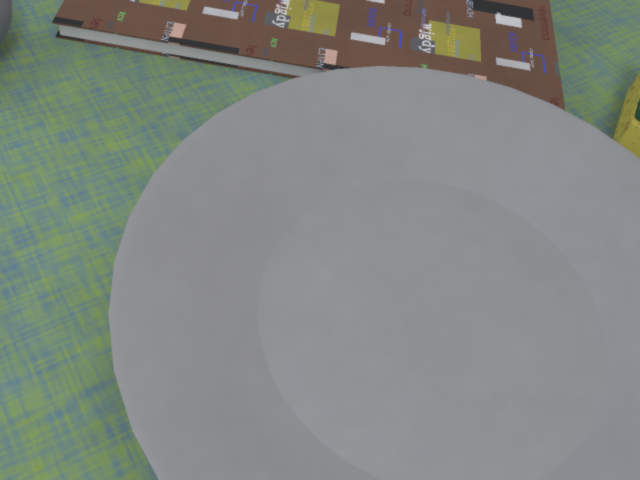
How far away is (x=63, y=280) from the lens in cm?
25.7

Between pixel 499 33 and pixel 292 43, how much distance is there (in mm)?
111

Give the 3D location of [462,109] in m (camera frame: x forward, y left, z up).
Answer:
(0.312, -0.064, 0.059)

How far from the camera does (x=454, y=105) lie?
1.023 ft

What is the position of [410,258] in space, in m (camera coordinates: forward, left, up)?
(0.277, -0.036, -0.007)

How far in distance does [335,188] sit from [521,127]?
90mm

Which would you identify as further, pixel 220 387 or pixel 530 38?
pixel 530 38

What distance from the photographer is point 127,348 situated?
219 mm

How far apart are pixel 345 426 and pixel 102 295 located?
0.331ft

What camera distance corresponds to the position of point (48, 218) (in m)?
0.272

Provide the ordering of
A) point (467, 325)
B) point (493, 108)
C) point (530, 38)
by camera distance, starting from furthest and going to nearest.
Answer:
point (530, 38) > point (493, 108) > point (467, 325)

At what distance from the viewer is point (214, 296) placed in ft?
0.819

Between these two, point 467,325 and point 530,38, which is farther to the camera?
point 530,38

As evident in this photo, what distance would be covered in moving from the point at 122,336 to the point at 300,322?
0.214 feet

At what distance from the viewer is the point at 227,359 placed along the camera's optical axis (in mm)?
237

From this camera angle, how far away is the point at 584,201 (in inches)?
11.66

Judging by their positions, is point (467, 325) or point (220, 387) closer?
point (220, 387)

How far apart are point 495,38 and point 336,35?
85mm

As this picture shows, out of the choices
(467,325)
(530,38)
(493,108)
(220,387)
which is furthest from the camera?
(530,38)

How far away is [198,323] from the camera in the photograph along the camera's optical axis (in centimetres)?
24.0

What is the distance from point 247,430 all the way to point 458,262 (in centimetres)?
11.1

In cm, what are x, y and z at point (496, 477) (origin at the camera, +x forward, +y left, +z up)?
(22.9, -5.9, -7.9)

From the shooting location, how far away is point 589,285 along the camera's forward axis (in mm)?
280
